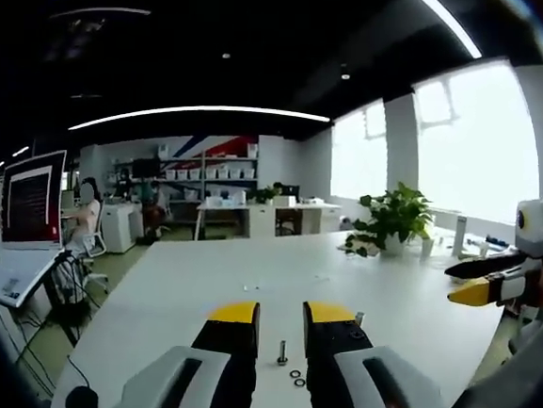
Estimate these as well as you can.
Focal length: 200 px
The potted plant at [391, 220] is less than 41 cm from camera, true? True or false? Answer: false
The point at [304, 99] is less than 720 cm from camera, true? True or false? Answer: true
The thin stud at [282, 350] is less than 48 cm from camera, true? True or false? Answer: true
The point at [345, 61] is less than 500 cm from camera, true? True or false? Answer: true
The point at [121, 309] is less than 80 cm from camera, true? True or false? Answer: true
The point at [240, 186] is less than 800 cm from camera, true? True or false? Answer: true
